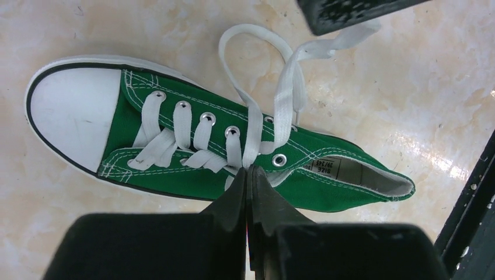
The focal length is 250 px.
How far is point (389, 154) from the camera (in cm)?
25.1
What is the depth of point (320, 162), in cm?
18.8
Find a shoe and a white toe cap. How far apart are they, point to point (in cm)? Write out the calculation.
Shoe: at (146, 131), depth ≈ 15.4 cm
White toe cap: at (75, 96), depth ≈ 15.1 cm
Offset across the image ≈ 4.8 cm
Depth offset = 15.4 - 15.1 = 0.3 cm
Distance = √(offset across the image² + depth offset²) = √(4.8² + 0.3²) = 4.8 cm
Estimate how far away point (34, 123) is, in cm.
15.4
